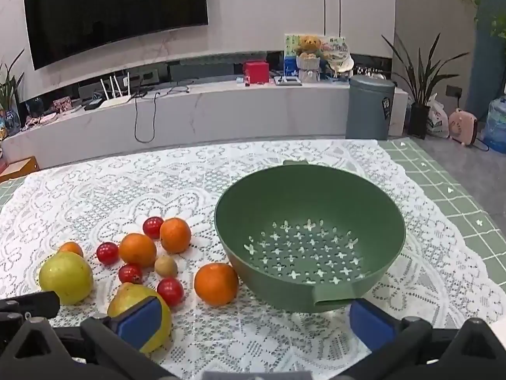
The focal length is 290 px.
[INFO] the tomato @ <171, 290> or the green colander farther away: green colander
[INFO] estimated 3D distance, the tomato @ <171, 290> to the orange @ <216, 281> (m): 0.052
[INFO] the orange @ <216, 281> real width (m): 0.045
